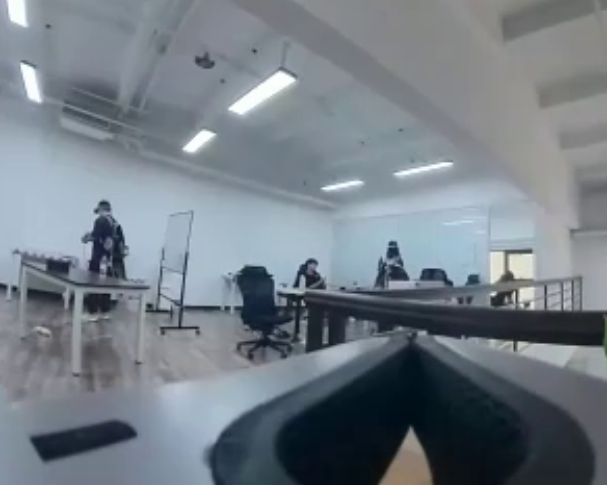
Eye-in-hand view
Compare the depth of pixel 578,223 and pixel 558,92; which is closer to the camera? pixel 558,92
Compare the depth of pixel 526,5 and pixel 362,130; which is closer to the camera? pixel 526,5
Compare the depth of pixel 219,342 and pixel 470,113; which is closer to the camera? pixel 470,113
